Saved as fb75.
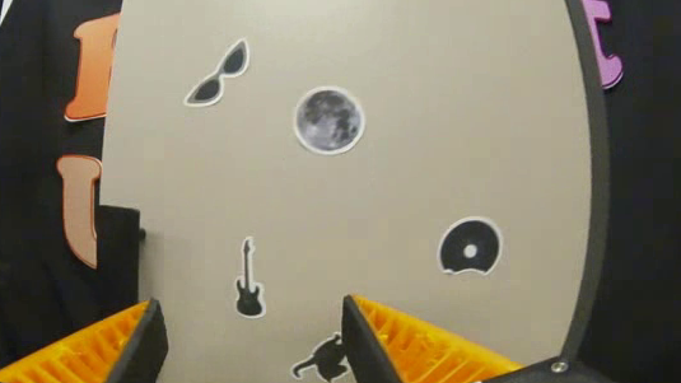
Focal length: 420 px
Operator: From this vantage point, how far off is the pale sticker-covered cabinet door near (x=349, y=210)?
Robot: Approximately 28.5 centimetres.
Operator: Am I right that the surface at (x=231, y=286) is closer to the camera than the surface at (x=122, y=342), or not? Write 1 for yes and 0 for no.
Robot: 0
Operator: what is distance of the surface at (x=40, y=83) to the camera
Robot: The camera is 60.1 centimetres from the surface at (x=40, y=83).
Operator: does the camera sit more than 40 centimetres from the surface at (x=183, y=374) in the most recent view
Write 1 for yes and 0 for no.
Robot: 0
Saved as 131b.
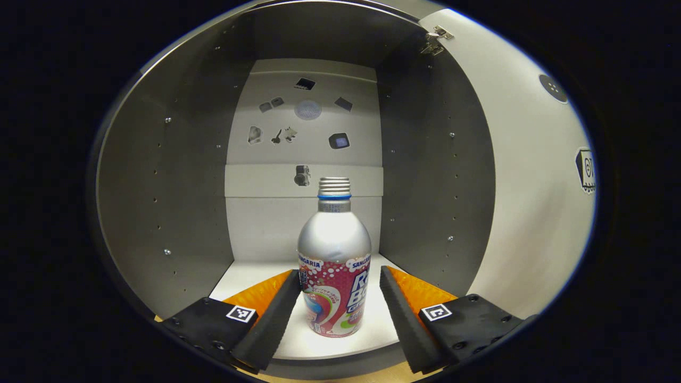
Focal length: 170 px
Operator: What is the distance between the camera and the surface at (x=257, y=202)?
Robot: Somewhere near 30.8 centimetres.
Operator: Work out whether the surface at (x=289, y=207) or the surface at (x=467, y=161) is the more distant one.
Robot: My answer is the surface at (x=289, y=207).
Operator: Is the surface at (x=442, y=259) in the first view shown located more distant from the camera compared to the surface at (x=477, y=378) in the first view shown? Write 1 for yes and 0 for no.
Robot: 1
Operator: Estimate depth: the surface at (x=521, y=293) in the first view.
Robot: Close to 30.0 centimetres.
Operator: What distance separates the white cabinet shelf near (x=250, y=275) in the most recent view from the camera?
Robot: Roughly 25.6 centimetres from the viewpoint.
